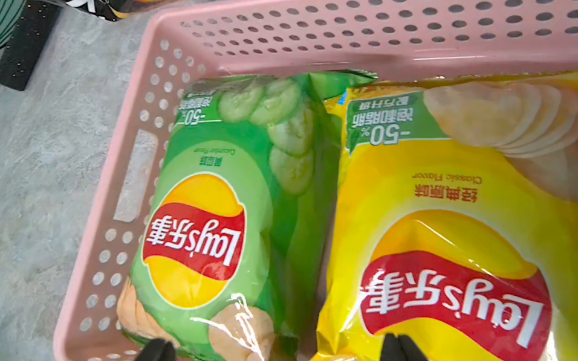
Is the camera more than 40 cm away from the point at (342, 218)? no
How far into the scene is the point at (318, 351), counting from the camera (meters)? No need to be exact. 0.23 m
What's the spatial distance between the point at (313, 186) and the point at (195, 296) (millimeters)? 93 mm
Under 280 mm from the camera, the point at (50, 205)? no
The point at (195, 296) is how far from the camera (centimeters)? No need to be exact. 25 cm
